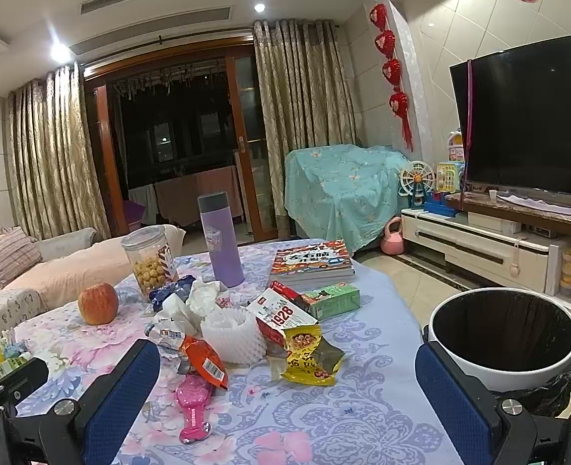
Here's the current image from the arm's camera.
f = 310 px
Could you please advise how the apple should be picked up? Grip it gently around its sides so that it doesn't bruise or roll away.
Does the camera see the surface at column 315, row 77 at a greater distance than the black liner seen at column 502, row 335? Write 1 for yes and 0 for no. 1
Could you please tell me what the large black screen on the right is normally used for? Watching television.
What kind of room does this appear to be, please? A living room in a home.
